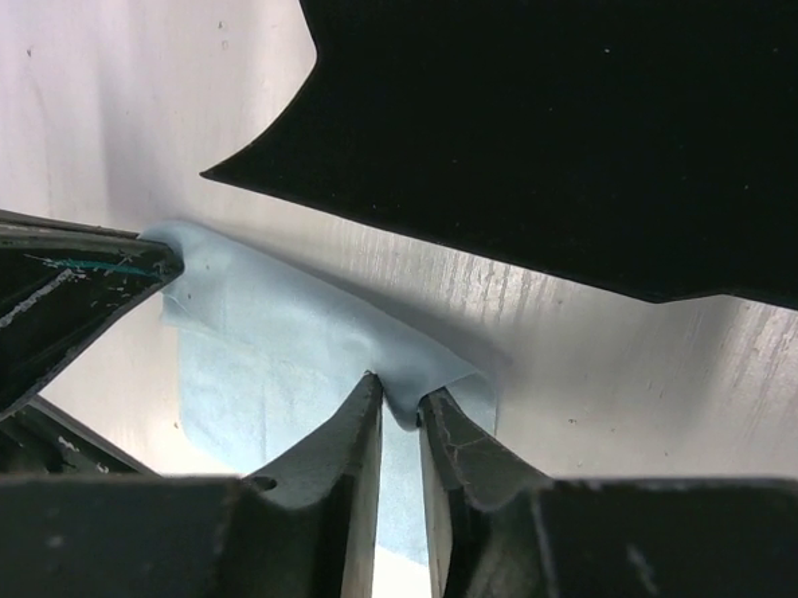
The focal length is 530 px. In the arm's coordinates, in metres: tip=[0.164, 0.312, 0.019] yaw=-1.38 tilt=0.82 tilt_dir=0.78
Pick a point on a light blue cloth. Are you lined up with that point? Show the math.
Light blue cloth: pixel (277, 343)
Spot straight below the gripper: (400, 383)
Offset right in the picture ≈ -0.051 m
Offset up in the picture ≈ 0.004 m
Picture right, in the arm's axes = (cos(yaw), sin(yaw)) = (cos(-1.38), sin(-1.38)) = (0.190, -0.982)
Picture up, in the arm's axes = (-sin(yaw), cos(yaw)) = (0.982, 0.190)
Move = offset right × picture right + offset up × picture up = -0.051 × (0.190, -0.982) + 0.004 × (0.982, 0.190) = (-0.006, 0.051) m
New position = tip + move = (0.164, 0.312) + (-0.006, 0.051) = (0.158, 0.363) m
Length of the move = √((-0.006)² + 0.051²) = 0.051 m
Lined up (within 0.02 m)? 0.051 ≥ 0.02, so no
